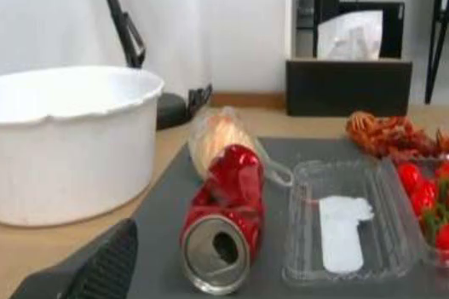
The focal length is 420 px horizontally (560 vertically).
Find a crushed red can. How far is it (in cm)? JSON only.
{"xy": [221, 231], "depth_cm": 31.4}
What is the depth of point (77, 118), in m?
0.39
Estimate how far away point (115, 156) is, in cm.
43.7
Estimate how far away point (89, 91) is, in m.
0.58
